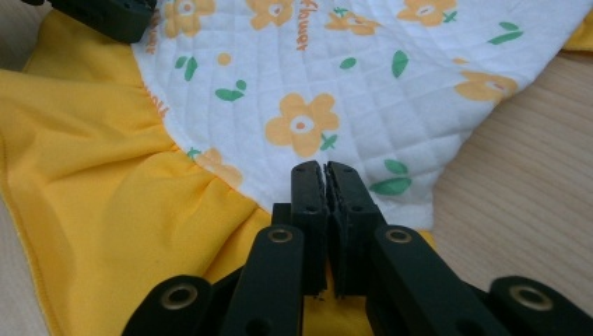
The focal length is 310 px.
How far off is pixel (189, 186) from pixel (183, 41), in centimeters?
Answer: That's roughly 9.3 centimeters.
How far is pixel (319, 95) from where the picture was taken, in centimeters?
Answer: The depth is 11.4 centimeters.
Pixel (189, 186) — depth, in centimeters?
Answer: Depth: 9.9 centimeters.
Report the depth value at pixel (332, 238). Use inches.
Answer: Approximately 3.3 inches.
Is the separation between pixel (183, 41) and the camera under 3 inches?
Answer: no
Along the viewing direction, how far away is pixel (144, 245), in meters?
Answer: It's roughly 0.090 meters from the lens.
